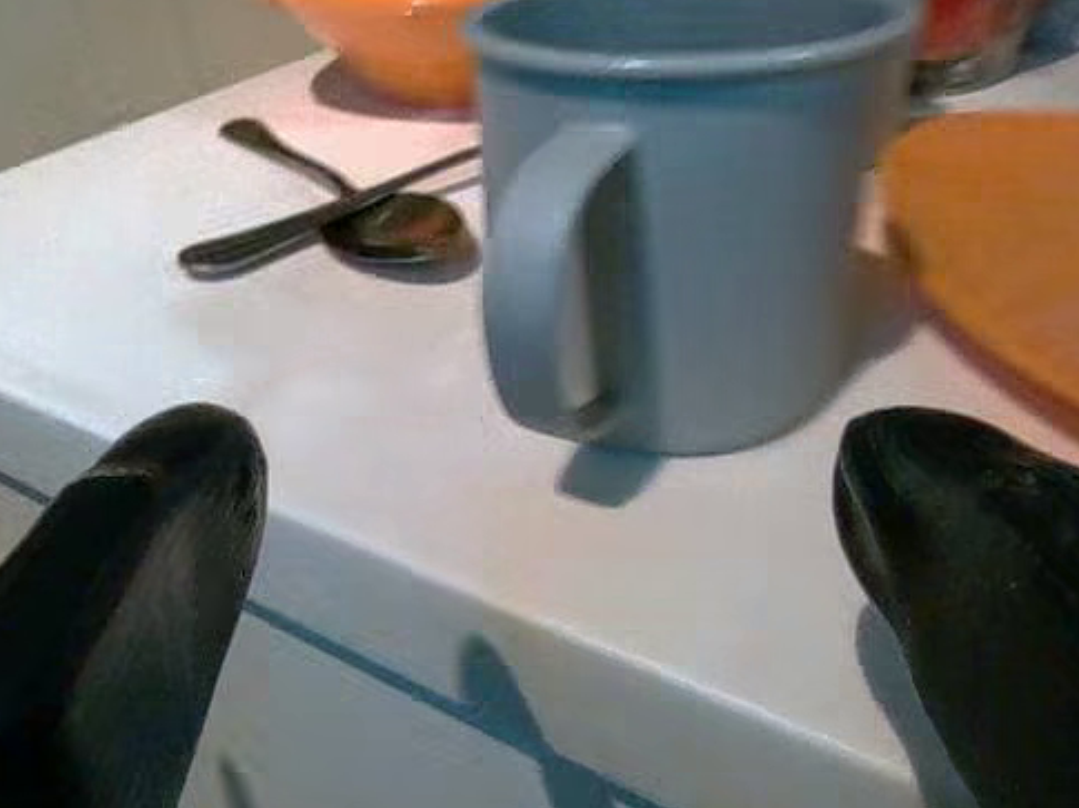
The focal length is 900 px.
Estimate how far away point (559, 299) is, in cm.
14.0
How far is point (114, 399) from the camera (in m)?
0.219
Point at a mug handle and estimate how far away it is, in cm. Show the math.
Location: (535, 230)
Edges: (542, 430), (564, 128)
Size in the image = sqrt((564 - 542)^2 + (430 - 128)^2) = 303 px
Physical size ≈ 5.0 cm
Depth = focal length * physical size / size in the image = 900 * 5.0 / 303 = 14.9 cm
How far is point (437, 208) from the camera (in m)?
0.283
